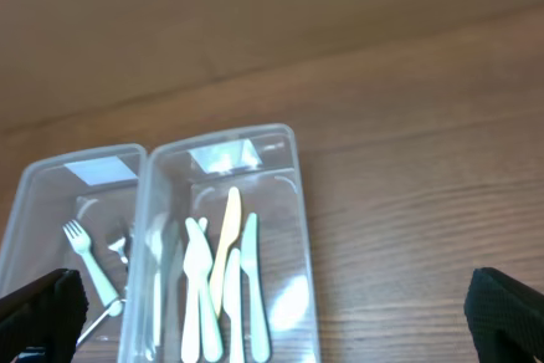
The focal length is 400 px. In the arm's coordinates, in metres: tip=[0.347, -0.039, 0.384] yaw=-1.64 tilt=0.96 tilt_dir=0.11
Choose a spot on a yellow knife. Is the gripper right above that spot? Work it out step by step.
Yellow knife: pixel (231, 224)
Going straight down, the gripper lands at: (359, 345)
Error right in the picture ≈ -0.151 m
Error up in the picture ≈ 0.142 m
Picture right, in the arm's axes = (cos(yaw), sin(yaw)) = (cos(-1.64), sin(-1.64)) = (-0.069, -0.998)
Picture up, in the arm's axes = (-sin(yaw), cos(yaw)) = (0.998, -0.069)
Move = error right · picture right + error up · picture up = -0.151 · (-0.069, -0.998) + 0.142 · (0.998, -0.069) = (0.152, 0.141) m
Target = tip + move = (0.347, -0.039) + (0.152, 0.141) = (0.499, 0.102) m
Length of the move = √(0.152² + 0.141²) = 0.207 m
Lined up (within 0.02 m)? 0.207 ≥ 0.02, so no
